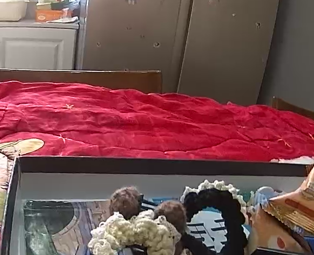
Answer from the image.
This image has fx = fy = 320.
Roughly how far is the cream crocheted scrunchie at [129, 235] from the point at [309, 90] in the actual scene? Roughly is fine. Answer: Around 1.4 metres.
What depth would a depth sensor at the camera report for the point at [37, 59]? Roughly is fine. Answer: The depth is 1.6 metres.
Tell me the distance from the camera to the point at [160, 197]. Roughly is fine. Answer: Estimated at 0.3 metres.
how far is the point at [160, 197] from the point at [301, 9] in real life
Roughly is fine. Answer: roughly 1.5 metres
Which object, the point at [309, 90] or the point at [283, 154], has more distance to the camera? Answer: Farther: the point at [309, 90]
